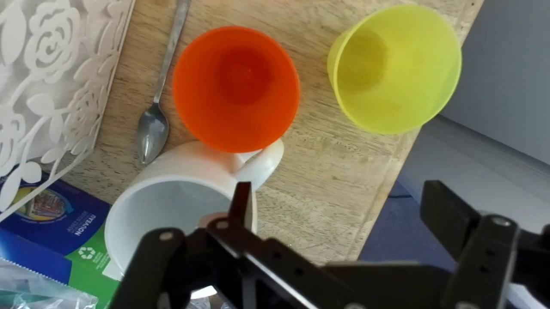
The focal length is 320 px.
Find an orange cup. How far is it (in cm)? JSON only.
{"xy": [235, 90], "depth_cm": 26.9}
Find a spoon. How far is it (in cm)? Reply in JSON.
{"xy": [151, 136], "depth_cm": 27.3}
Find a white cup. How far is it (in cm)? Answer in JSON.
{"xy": [180, 191], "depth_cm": 29.6}
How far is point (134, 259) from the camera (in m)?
0.10
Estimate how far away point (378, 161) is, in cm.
30.2
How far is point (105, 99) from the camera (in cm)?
26.5
